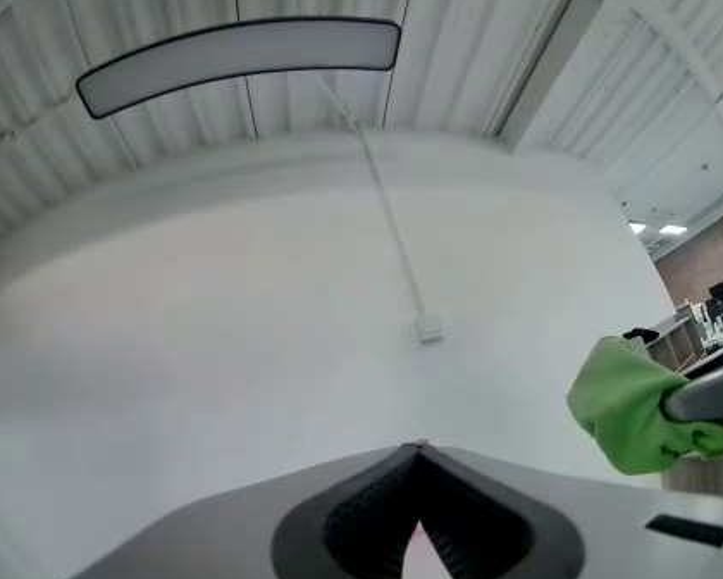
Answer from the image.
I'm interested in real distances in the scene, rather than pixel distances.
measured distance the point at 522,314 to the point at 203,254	125.1 centimetres.
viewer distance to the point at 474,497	6.0 centimetres.
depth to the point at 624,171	165.1 centimetres.
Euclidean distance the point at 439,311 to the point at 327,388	46.3 centimetres.
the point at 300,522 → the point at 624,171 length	322.4 centimetres.
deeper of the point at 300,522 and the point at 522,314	The point at 522,314.
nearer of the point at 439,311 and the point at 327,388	The point at 327,388.
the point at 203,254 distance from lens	93.6 centimetres.
